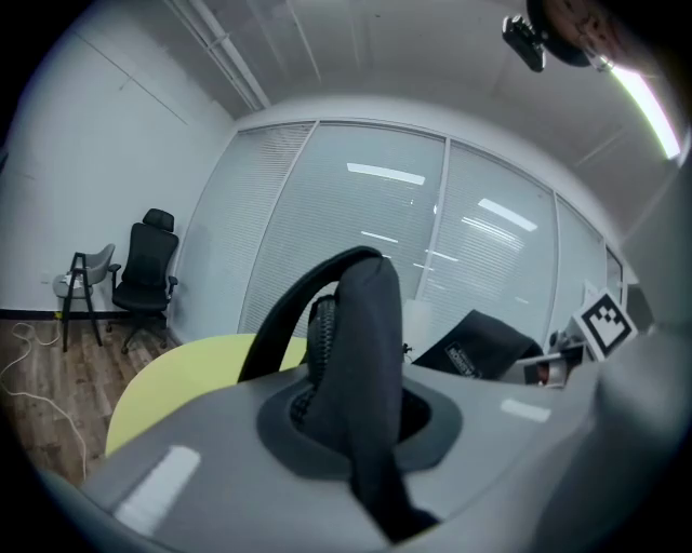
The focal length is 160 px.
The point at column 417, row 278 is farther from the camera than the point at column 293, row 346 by 0.156 metres.
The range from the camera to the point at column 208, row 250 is 1.168 metres.
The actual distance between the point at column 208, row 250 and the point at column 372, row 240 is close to 1.392 metres.
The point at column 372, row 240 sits 0.958 metres from the camera.
